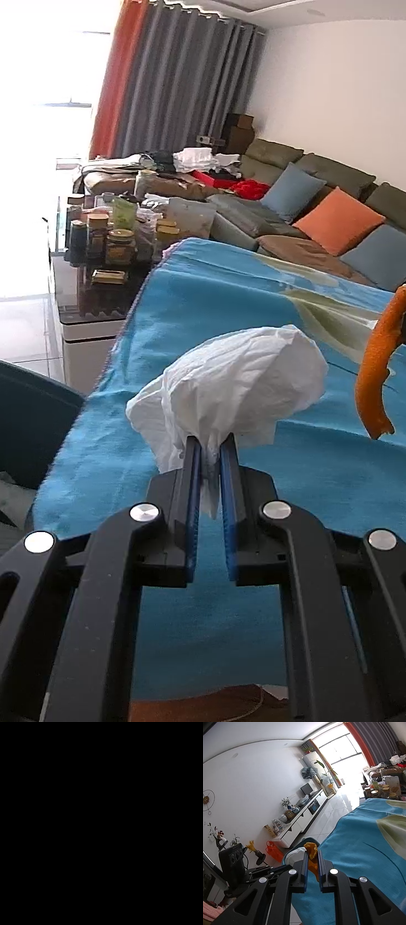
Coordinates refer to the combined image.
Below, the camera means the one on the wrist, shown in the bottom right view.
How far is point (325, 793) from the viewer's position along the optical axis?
282.8 centimetres

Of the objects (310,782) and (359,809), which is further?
(310,782)

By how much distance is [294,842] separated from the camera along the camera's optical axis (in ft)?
6.174

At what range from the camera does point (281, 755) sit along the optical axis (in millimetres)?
2286

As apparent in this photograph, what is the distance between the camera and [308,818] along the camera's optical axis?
6.939 feet

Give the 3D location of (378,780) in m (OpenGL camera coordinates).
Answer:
(1.046, 0.662, -0.986)

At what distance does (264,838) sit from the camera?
1.693 metres

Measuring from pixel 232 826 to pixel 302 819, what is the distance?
4.583 feet

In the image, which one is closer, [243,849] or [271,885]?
[271,885]

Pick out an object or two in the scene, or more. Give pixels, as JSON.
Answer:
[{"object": "tissue", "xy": [295, 855]}]

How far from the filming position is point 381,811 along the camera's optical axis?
22.3cm

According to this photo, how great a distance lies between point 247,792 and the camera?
1600 millimetres

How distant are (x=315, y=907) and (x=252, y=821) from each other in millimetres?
1779

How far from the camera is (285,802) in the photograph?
211.7cm

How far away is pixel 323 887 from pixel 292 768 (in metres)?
3.017

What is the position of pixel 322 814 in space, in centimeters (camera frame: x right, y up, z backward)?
(43.2, 20.5, -226.0)

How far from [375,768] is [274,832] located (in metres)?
2.737

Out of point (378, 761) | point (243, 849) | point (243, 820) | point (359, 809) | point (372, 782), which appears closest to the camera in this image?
point (359, 809)
